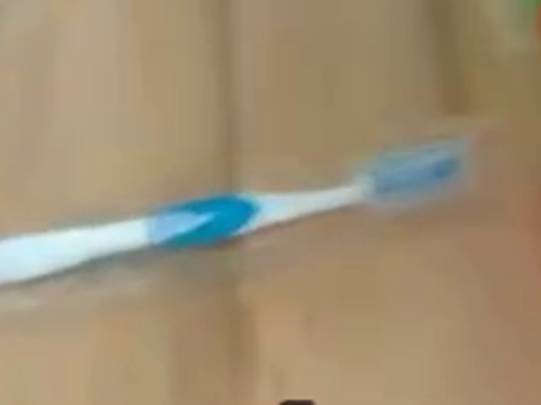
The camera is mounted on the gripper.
Tell me the distance from the viewpoint to pixel column 490, row 30.
A) 0.31 m
B) 0.65 m
Answer: A
Depth ordering question: pixel column 66, row 95 in front of pixel column 283, row 197 relative to the camera?
A) Yes
B) No
Answer: B
what depth is pixel column 333, row 176 at
A) 0.28 m
B) 0.14 m
C) 0.54 m
D) 1.05 m
Answer: A
From this vantage point, how far off is pixel column 411, row 53?
A) 0.97 m
B) 0.31 m
C) 0.55 m
D) 0.17 m
Answer: B
Can you tell how far pixel column 111, row 181 is from the camera?
A) 0.56 m
B) 0.29 m
C) 0.15 m
D) 0.08 m
Answer: B
In this picture, how far from the camera is pixel column 45, row 354?
A) 0.48 m
B) 0.26 m
C) 0.14 m
Answer: B
I want to know how far pixel column 66, row 95 is from pixel column 45, row 354.
A) 0.02 m
B) 0.10 m
C) 0.04 m
Answer: B
